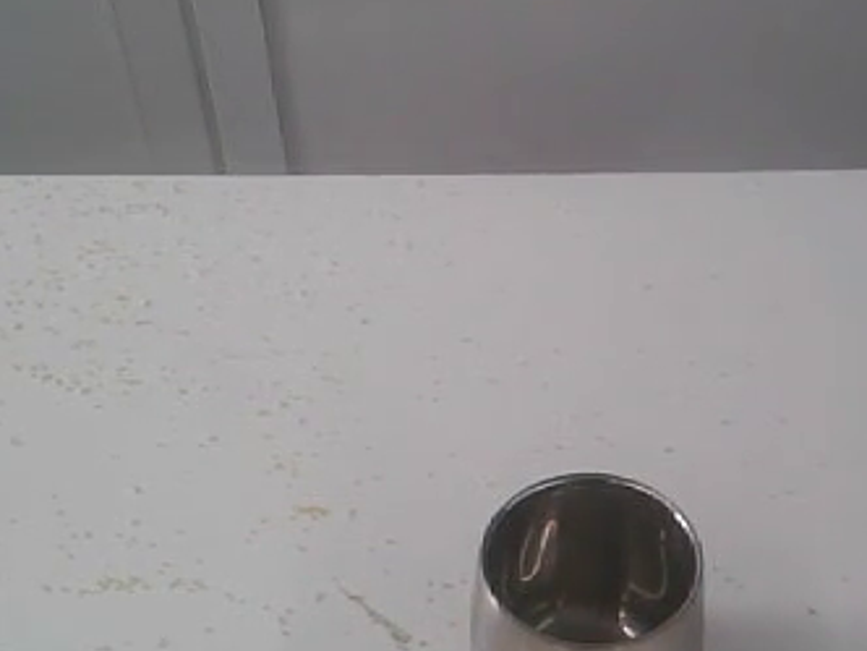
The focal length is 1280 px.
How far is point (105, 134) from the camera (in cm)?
114.4
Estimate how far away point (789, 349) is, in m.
0.562
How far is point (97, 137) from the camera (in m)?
1.144
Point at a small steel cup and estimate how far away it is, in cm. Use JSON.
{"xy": [591, 560], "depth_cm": 44.0}
